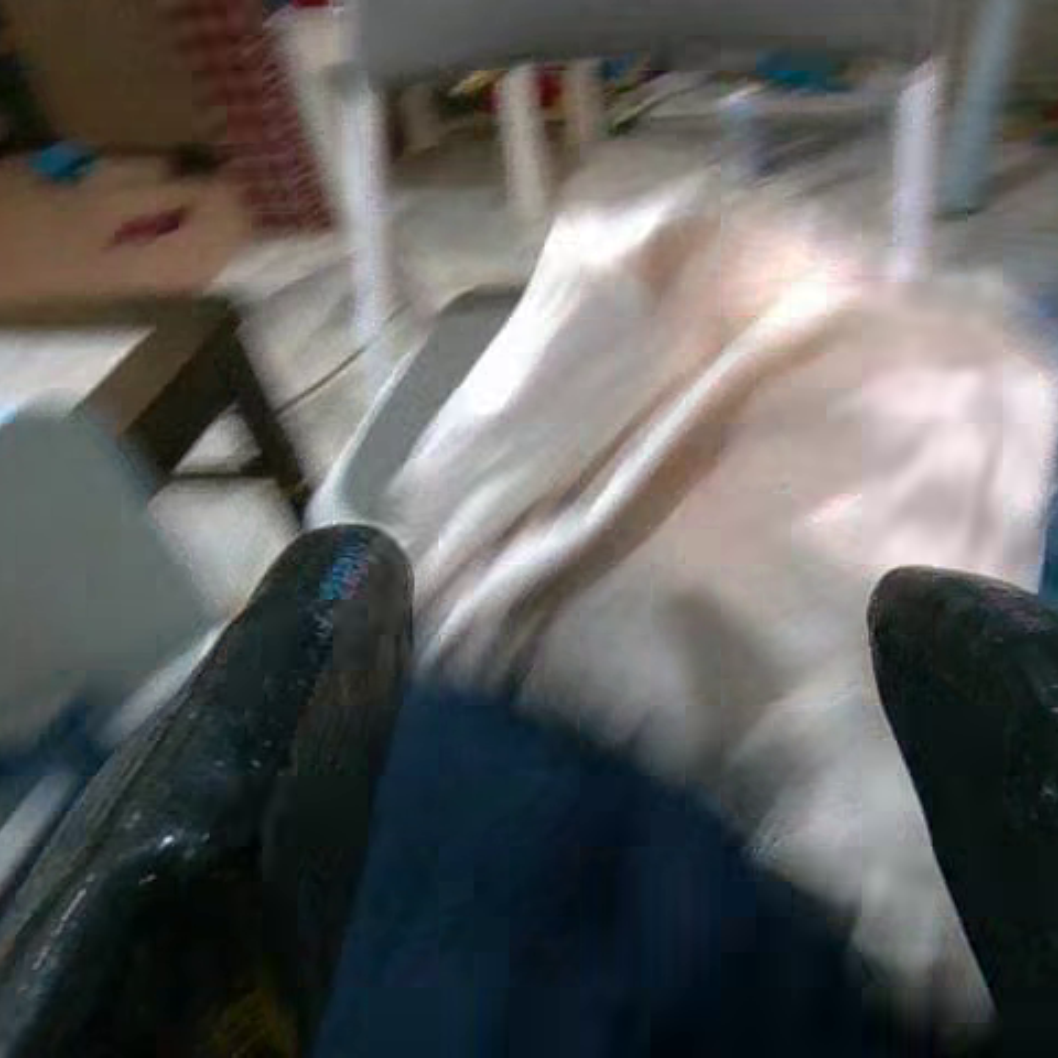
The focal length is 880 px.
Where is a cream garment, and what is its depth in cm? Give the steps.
Location: (715, 428)
Opposite edges: (673, 778), (982, 287)
Span in the image = √((982 - 673)² + (778 - 287)²) = 580 px
True span ≈ 12.5 cm
Distance = focal length · true span / span in the image = 880 · 12.5 / 580 = 19.0 cm
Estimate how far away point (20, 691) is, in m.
0.315
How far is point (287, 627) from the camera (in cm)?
7.3
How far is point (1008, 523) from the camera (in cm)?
16.8
